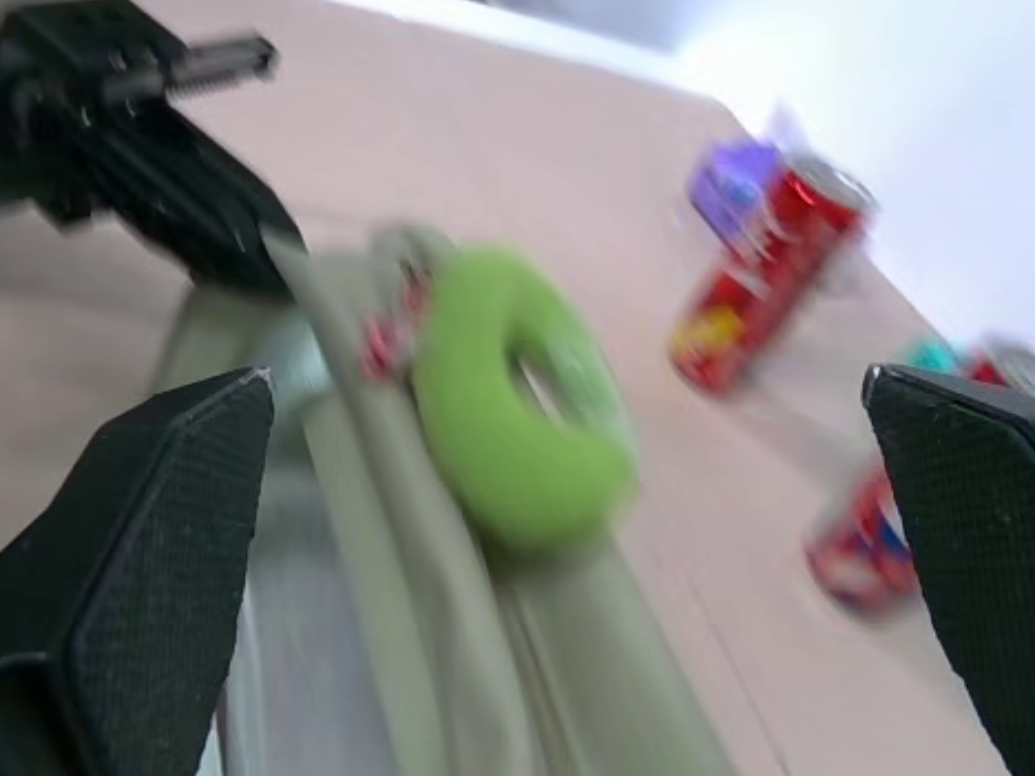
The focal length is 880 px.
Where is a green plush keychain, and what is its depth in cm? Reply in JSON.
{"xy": [538, 476], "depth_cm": 17.8}
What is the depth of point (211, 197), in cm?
23.7
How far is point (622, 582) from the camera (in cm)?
18.0
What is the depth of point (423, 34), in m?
0.808
